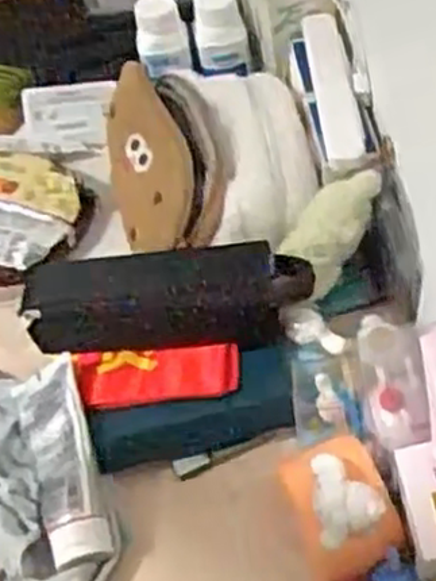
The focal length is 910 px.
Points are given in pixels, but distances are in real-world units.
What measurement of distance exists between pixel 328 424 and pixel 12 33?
86.6cm

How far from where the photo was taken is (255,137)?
2.589 feet

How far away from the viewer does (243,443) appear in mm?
702

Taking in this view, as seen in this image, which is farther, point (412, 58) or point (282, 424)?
point (412, 58)

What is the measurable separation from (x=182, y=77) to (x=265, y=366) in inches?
11.66

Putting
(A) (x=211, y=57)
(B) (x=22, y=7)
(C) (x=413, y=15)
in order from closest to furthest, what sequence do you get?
1. (C) (x=413, y=15)
2. (A) (x=211, y=57)
3. (B) (x=22, y=7)

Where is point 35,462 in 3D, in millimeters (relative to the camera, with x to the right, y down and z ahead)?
(-139, 132, 714)

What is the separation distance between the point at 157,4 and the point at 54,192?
8.02 inches

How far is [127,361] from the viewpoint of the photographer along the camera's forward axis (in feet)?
2.39

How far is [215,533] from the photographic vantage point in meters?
0.68

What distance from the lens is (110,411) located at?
0.71 m

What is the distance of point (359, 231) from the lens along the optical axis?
28.26 inches

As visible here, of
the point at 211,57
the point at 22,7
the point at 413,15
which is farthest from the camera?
the point at 22,7

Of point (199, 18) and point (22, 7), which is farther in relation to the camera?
point (22, 7)

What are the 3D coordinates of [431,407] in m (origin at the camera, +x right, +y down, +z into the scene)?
(0.142, 0.078, 0.594)

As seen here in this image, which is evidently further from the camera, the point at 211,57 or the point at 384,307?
the point at 211,57

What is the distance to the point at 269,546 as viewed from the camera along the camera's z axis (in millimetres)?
654

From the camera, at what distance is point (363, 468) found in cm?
63.1

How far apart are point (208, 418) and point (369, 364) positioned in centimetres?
13.0

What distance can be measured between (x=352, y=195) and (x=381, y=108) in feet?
0.69

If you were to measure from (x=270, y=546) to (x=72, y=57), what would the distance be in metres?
0.87

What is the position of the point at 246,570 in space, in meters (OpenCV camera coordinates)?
(0.021, 0.201, 0.653)

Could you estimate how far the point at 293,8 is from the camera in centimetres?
82.0
